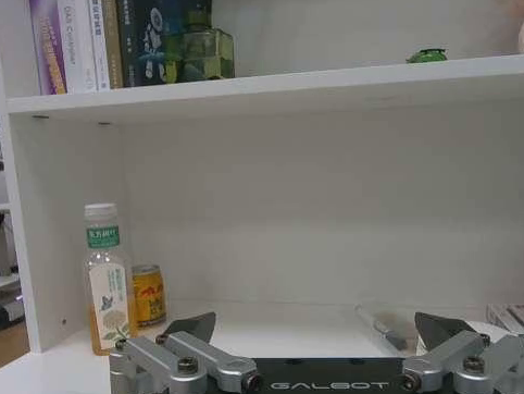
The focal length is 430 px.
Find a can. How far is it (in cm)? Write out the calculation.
Position in the image: (149, 296)
Edge pixels: (146, 266), (151, 325)
Apparent size = √((151 − 146)² + (325 − 266)²) = 59 px
Actual size ≈ 9.3 cm
Distance = focal length × actual size ÷ apparent size = 430 × 9.3 ÷ 59 = 67.8 cm
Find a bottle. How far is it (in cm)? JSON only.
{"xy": [107, 296], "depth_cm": 56.3}
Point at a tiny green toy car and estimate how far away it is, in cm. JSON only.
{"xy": [426, 56], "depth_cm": 46.9}
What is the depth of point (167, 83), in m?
0.606
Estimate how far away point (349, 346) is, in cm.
57.1
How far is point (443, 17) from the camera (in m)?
0.631
